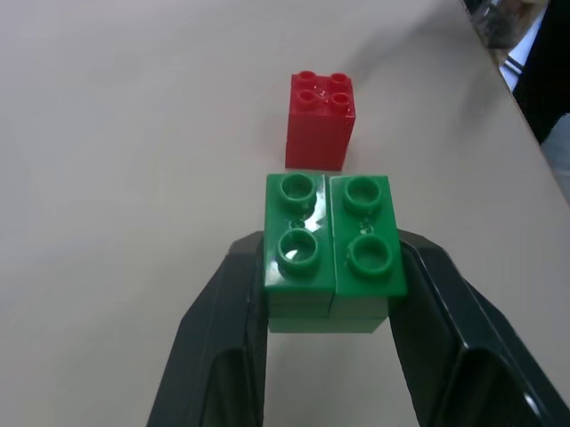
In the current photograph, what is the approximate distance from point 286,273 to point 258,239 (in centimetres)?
1.4

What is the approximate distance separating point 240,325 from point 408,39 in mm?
258

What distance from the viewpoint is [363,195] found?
8.7cm

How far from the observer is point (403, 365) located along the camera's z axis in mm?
78

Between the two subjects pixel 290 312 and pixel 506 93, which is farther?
pixel 506 93

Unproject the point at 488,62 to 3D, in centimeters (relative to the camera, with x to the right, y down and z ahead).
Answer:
(14.2, -10.6, 24.2)

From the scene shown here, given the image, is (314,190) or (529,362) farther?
(314,190)

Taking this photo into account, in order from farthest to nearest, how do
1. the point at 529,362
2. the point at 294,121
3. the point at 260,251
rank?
1. the point at 294,121
2. the point at 260,251
3. the point at 529,362

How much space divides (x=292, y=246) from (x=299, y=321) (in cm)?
2.2

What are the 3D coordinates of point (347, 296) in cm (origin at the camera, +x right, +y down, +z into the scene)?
(1.3, 1.8, 7.5)

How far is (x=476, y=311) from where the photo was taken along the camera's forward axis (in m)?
0.063

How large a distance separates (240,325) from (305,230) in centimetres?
2.5

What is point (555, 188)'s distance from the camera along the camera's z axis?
0.179 metres

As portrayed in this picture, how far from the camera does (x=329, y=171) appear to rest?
0.593ft

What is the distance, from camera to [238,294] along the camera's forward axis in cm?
6.6

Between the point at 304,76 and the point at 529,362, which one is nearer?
the point at 529,362

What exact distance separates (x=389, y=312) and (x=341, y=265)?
18 millimetres

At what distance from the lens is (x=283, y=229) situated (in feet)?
0.268

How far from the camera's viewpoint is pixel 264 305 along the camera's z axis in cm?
7.8

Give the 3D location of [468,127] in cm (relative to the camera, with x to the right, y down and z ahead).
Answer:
(10.7, -5.0, 20.2)

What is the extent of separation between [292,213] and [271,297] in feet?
0.067

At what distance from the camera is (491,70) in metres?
0.237

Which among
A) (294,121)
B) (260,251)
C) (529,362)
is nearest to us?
(529,362)
